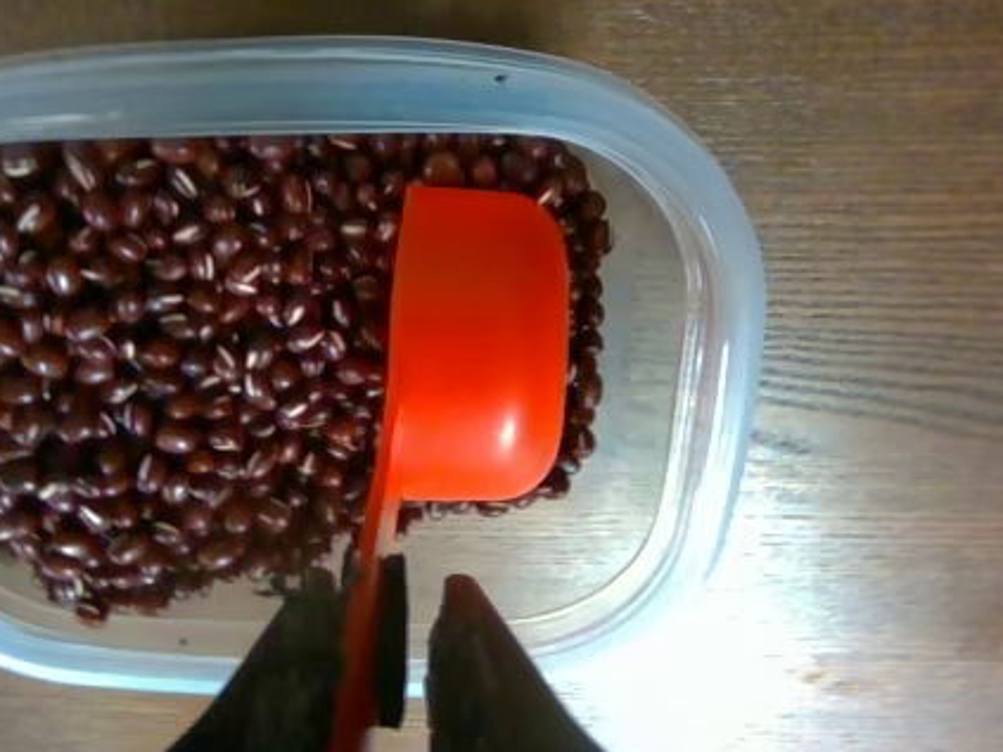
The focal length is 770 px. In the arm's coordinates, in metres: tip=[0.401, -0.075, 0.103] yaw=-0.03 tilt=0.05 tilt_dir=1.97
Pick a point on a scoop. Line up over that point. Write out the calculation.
Scoop: at (473, 342)
Spot straight below the gripper: (401, 461)
Gap right in the picture ≈ 0.011 m
Gap up in the picture ≈ 0.019 m
Picture right, in the arm's axes = (cos(yaw), sin(yaw)) = (cos(-0.03), sin(-0.03)) = (1.000, -0.030)
Picture up, in the arm's axes = (-sin(yaw), cos(yaw)) = (0.030, 1.000)
Move = gap right × picture right + gap up × picture up = 0.011 × (1.000, -0.030) + 0.019 × (0.030, 1.000) = (0.012, 0.019) m
Target = tip + move = (0.401, -0.075) + (0.012, 0.019) = (0.413, -0.056) m
Distance to move = √(0.012² + 0.019²) = 0.022 m
Lined up to begin with (within 0.02 m)? 0.022 ≥ 0.02, so no
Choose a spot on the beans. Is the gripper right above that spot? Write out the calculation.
Beans: at (141, 378)
Spot straight below the gripper: (401, 461)
Gap right in the picture ≈ -0.049 m
Gap up in the picture ≈ 0.006 m
Picture right, in the arm's axes = (cos(yaw), sin(yaw)) = (cos(-0.03), sin(-0.03)) = (1.000, -0.030)
Picture up, in the arm's axes = (-sin(yaw), cos(yaw)) = (0.030, 1.000)
Move = gap right × picture right + gap up × picture up = -0.049 × (1.000, -0.030) + 0.006 × (0.030, 1.000) = (-0.049, 0.007) m
Target = tip + move = (0.401, -0.075) + (-0.049, 0.007) = (0.352, -0.068) m
Distance to move = √((-0.049)² + 0.007²) = 0.049 m
Lined up (within 0.02 m)? 0.049 ≥ 0.02, so no
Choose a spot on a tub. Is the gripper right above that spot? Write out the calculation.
Tub: at (686, 186)
Spot straight below the gripper: (401, 461)
Gap right in the picture ≈ 0.040 m
Gap up in the picture ≈ 0.045 m
Picture right, in the arm's axes = (cos(yaw), sin(yaw)) = (cos(-0.03), sin(-0.03)) = (1.000, -0.030)
Picture up, in the arm's axes = (-sin(yaw), cos(yaw)) = (0.030, 1.000)
Move = gap right × picture right + gap up × picture up = 0.040 × (1.000, -0.030) + 0.045 × (0.030, 1.000) = (0.041, 0.044) m
Target = tip + move = (0.401, -0.075) + (0.041, 0.044) = (0.442, -0.031) m
Distance to move = √(0.041² + 0.044²) = 0.060 m
Lined up (within 0.02 m)? 0.060 ≥ 0.02, so no
